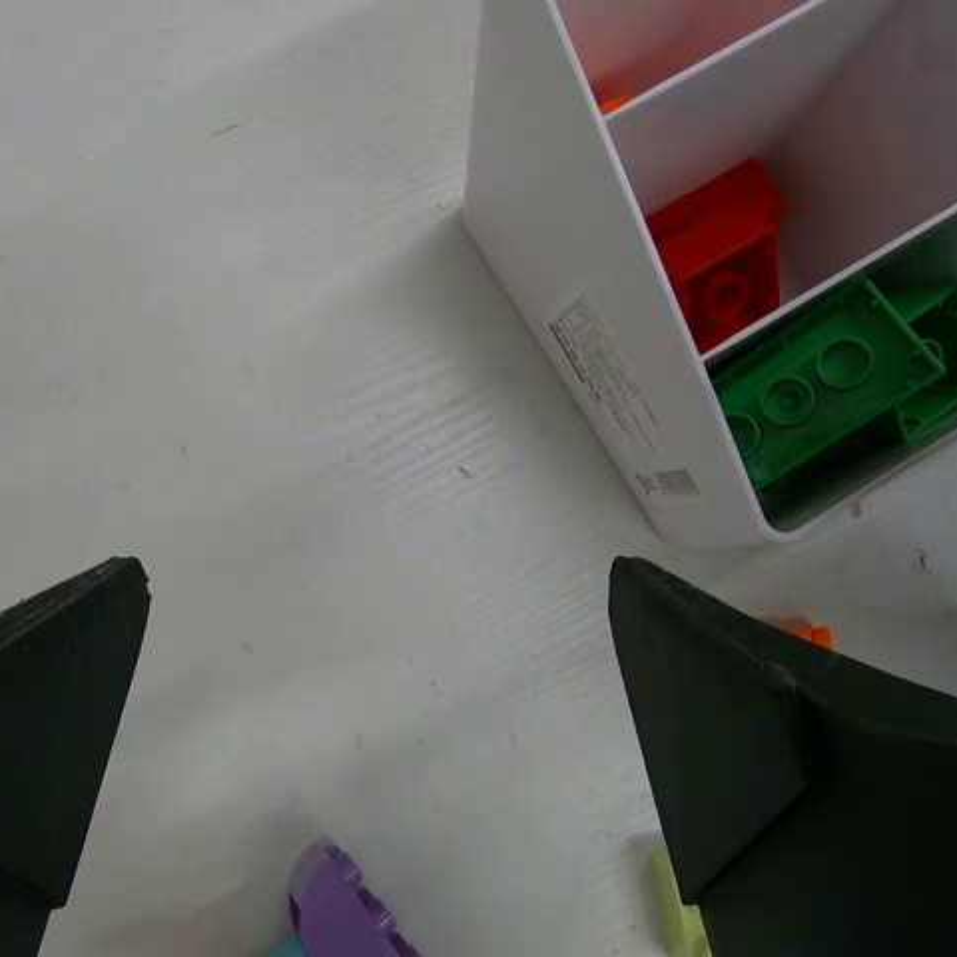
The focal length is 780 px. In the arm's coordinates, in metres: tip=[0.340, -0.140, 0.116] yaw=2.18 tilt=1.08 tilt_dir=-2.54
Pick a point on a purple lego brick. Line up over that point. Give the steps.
Purple lego brick: at (341, 918)
Where the gripper would land: (384, 600)
Gap right in the picture ≈ -0.012 m
Gap up in the picture ≈ -0.087 m
Picture right, in the arm's axes = (cos(yaw), sin(yaw)) = (cos(2.18), sin(2.18)) = (-0.572, 0.820)
Picture up, in the arm's axes = (-sin(yaw), cos(yaw)) = (-0.820, -0.572)
Move = gap right × picture right + gap up × picture up = -0.012 × (-0.572, 0.820) + (-0.087) × (-0.820, -0.572) = (0.078, 0.040) m
Goal = tip + move = (0.340, -0.140) + (0.078, 0.040) = (0.418, -0.100) m
Length of the move = √(0.078² + 0.040²) = 0.088 m
Lined up before moving (within 0.02 m)? 0.088 ≥ 0.02, so no
